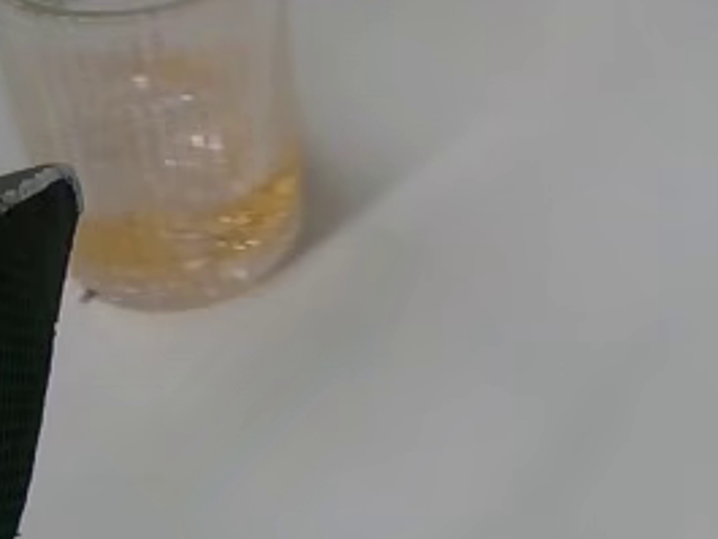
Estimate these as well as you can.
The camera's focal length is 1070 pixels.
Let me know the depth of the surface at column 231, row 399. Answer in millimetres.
256 millimetres
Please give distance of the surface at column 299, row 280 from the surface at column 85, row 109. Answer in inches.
3.1 inches
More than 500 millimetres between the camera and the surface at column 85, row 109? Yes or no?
no
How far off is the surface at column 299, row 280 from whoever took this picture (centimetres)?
27.8 centimetres
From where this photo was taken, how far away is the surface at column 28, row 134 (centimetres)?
24.6 centimetres
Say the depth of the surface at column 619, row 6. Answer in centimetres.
34.8 centimetres
